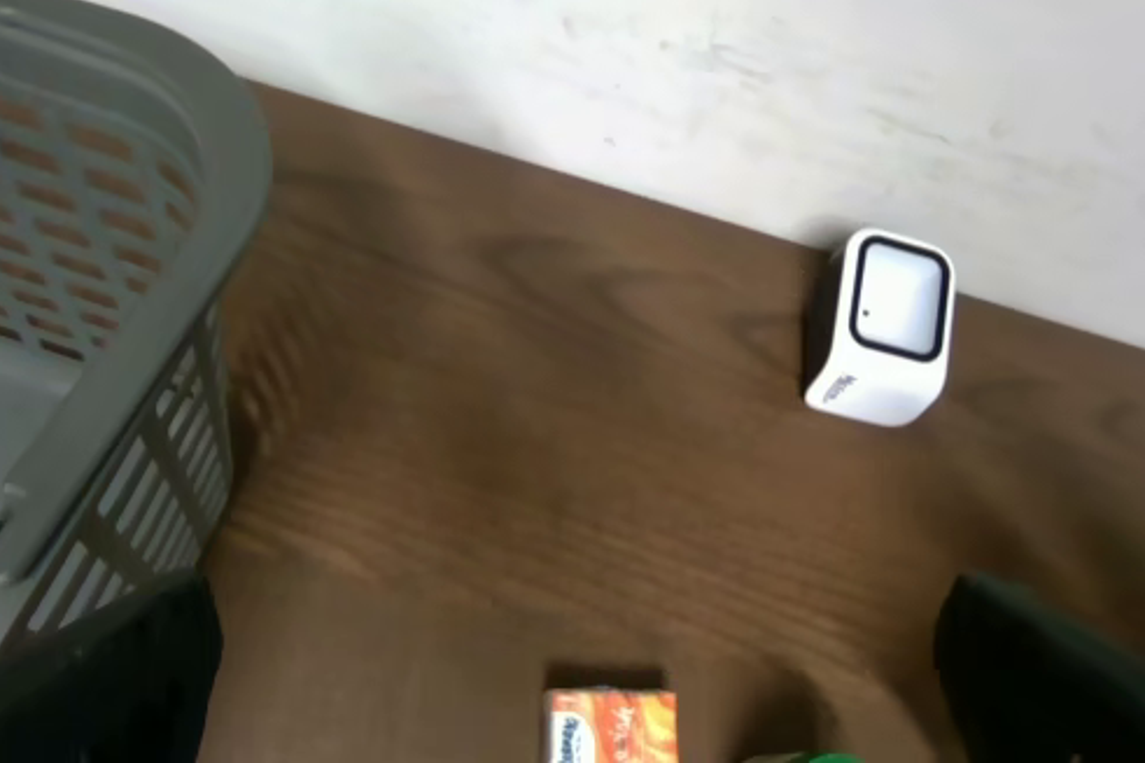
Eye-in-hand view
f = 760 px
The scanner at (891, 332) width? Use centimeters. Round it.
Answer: Roughly 10 cm
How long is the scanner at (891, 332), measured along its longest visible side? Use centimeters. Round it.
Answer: Roughly 14 cm
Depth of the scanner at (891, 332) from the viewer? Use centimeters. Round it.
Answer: Roughly 53 cm
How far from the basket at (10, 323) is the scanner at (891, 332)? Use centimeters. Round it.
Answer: Roughly 56 cm
